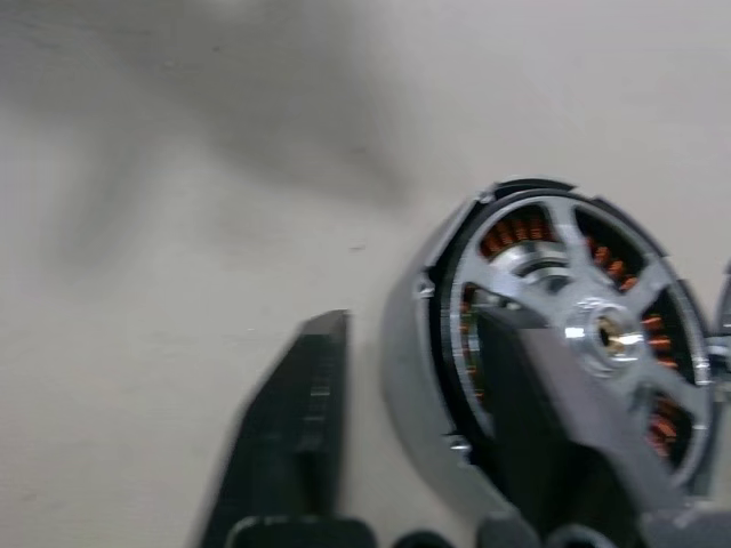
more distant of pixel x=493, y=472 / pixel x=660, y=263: pixel x=660, y=263
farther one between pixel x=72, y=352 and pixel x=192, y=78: pixel x=192, y=78
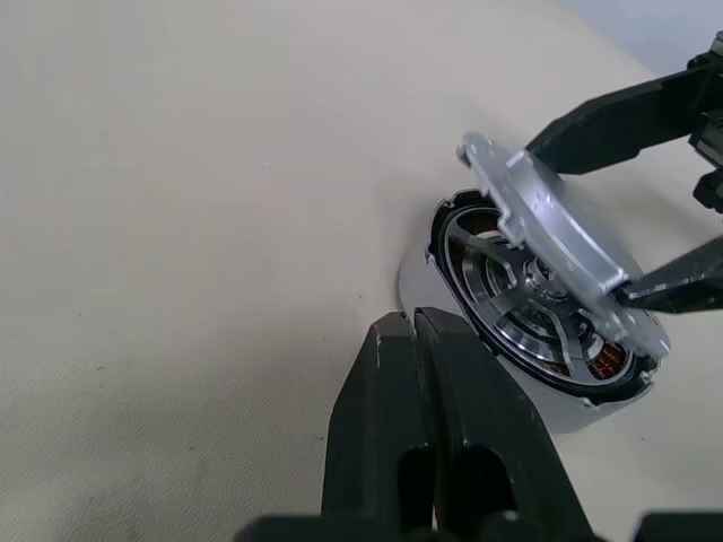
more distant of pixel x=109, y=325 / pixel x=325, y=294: pixel x=325, y=294
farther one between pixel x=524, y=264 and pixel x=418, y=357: pixel x=524, y=264
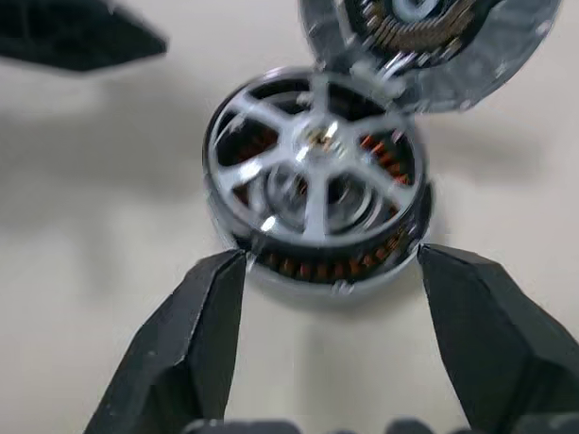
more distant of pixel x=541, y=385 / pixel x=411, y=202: pixel x=411, y=202
